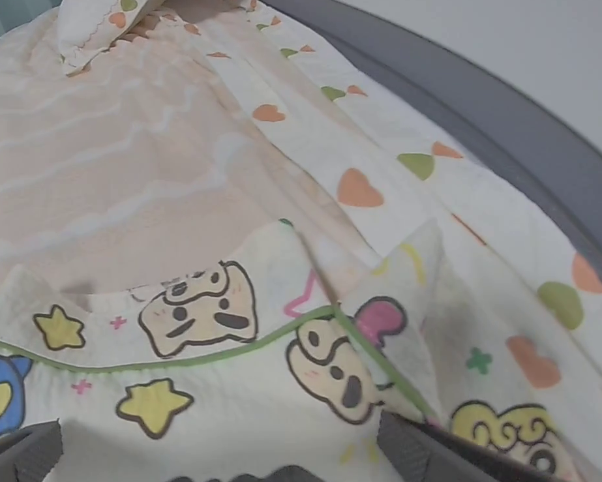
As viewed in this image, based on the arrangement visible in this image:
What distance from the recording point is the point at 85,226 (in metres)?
0.162

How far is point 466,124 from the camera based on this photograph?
0.787ft

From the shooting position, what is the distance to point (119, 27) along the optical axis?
0.356 metres

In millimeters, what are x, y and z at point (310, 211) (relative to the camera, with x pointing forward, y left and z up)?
(161, -5, 14)

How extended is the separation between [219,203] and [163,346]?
0.269ft

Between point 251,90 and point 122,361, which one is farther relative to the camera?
point 251,90

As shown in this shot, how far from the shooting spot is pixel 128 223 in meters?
0.164

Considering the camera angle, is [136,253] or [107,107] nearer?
[136,253]

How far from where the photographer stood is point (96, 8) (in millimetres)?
333

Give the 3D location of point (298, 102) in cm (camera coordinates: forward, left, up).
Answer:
(22.4, -0.1, 9.4)

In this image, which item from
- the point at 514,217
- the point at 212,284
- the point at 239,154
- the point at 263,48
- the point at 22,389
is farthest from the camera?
the point at 263,48

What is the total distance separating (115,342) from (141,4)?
1.435ft

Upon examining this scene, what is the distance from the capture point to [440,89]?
251 millimetres

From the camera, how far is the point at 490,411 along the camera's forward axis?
0.299 feet

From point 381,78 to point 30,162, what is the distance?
30.6 cm

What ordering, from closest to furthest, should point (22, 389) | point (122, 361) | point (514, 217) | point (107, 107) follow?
point (22, 389) < point (122, 361) < point (514, 217) < point (107, 107)

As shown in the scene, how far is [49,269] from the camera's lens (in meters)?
0.142

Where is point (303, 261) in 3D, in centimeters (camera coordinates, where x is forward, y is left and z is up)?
(13.2, -0.1, -0.8)

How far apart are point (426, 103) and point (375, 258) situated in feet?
0.594

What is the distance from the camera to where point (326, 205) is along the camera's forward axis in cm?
16.4

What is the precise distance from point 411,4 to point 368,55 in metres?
0.076

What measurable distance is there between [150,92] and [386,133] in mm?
191

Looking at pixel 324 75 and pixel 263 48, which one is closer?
pixel 324 75
